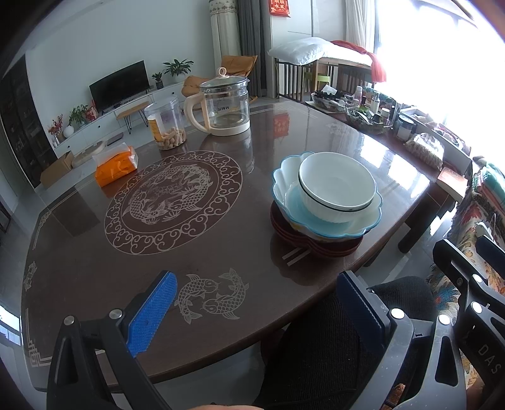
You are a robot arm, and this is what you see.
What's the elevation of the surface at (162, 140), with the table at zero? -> approximately 1.6 in
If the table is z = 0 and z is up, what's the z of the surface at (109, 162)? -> approximately 2.3 in
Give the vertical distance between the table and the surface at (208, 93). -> approximately 5.9 in
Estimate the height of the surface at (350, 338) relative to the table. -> approximately 2.1 in
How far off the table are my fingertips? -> approximately 6.1 in
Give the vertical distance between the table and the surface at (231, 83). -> approximately 6.8 in
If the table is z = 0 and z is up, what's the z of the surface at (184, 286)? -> approximately 0.0 in
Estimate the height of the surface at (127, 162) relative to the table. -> approximately 1.4 in
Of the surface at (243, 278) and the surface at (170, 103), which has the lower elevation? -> the surface at (243, 278)
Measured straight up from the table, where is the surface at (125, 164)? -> approximately 1.3 in
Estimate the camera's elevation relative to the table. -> approximately 11.0 in
